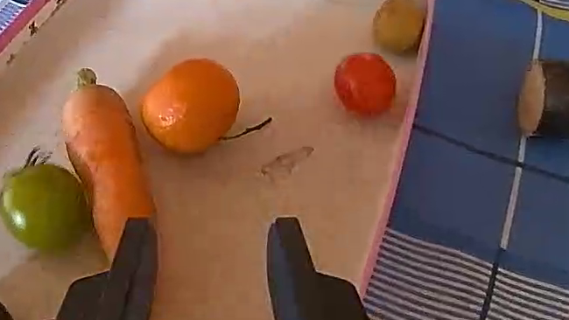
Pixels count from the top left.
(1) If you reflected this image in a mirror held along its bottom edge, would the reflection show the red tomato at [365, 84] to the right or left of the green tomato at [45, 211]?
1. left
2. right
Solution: 2
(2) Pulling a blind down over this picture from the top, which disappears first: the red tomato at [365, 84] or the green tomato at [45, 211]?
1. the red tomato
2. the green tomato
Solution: 1
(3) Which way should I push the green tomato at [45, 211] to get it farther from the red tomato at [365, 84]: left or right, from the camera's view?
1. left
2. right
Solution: 1
